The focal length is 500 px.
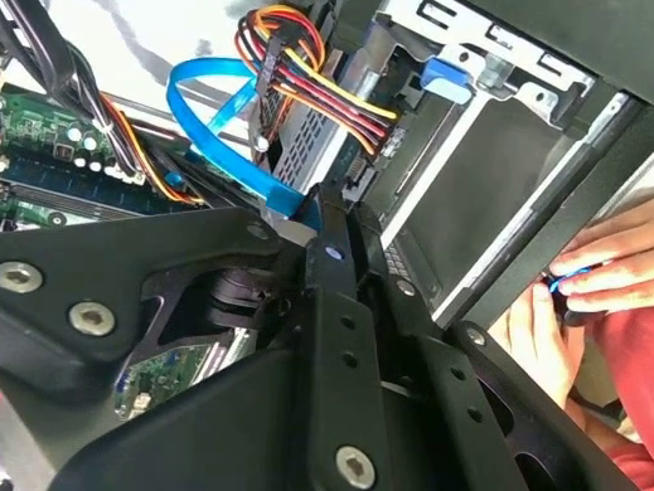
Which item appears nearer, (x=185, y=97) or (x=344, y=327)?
(x=344, y=327)

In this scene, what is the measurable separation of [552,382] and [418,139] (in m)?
0.418

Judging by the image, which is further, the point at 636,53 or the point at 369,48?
the point at 369,48

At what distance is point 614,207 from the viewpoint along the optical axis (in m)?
0.460

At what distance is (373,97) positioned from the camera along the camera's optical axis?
0.180m

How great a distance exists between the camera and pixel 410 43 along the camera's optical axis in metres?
0.171

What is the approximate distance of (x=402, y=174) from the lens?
199mm

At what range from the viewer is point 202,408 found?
70mm

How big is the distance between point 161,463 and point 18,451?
0.068ft

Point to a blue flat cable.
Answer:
[218,106]

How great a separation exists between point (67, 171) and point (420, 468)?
0.297 metres

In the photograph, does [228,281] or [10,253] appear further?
[228,281]

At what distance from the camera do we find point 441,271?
259mm

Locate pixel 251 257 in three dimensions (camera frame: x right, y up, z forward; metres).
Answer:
(-0.016, -0.003, 0.107)

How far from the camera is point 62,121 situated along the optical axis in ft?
0.961

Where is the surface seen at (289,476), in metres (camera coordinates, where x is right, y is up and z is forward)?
(-0.005, -0.030, 0.065)

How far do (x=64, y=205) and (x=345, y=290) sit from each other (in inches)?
10.40

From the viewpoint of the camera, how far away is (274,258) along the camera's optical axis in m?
0.116
